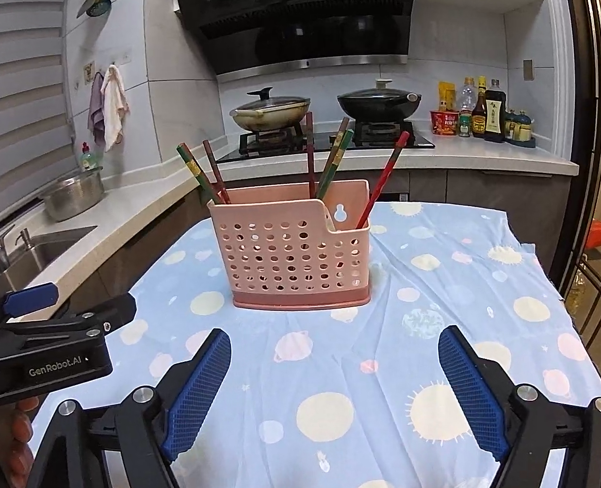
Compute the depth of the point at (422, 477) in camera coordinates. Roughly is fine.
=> Approx. 0.17 m
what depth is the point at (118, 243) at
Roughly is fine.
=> Approx. 0.59 m
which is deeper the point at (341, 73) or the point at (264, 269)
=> The point at (341, 73)
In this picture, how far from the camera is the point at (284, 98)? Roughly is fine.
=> Approx. 1.07 m
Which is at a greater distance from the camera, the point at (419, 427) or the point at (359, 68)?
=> The point at (359, 68)
